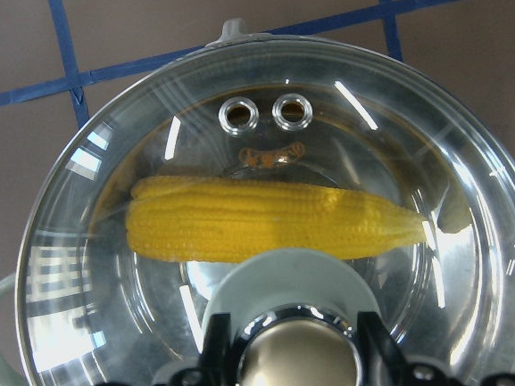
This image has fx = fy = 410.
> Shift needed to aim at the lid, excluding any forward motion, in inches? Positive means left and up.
(+0.4, +4.0)
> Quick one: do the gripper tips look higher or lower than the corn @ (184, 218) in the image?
lower
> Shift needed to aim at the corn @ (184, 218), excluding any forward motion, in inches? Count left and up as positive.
(+2.2, +1.3)
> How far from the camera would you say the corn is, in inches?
8.9
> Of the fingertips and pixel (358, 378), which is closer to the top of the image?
the fingertips
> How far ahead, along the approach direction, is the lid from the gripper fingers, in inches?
1.7
